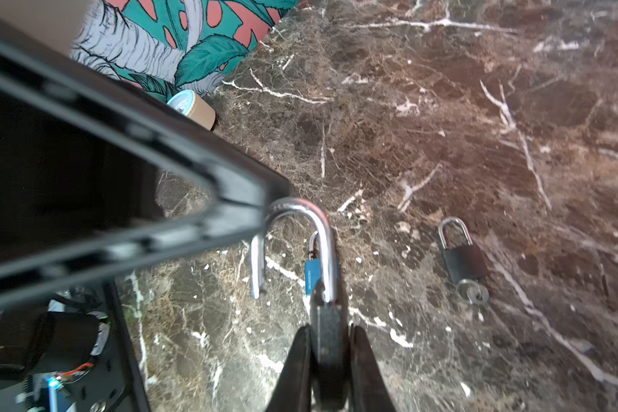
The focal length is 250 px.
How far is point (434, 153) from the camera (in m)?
0.30
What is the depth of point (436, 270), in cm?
24.3
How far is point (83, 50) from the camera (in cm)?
42.1
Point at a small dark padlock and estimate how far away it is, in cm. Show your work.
Location: (465, 262)
Opposite edges: (446, 267), (481, 254)
Span in pixels = √((481 - 446)² + (267 - 254)²) = 37 px
Real span ≈ 3.4 cm
Depth = focal length × real span / span in pixels = 250 × 3.4 / 37 = 23.0 cm
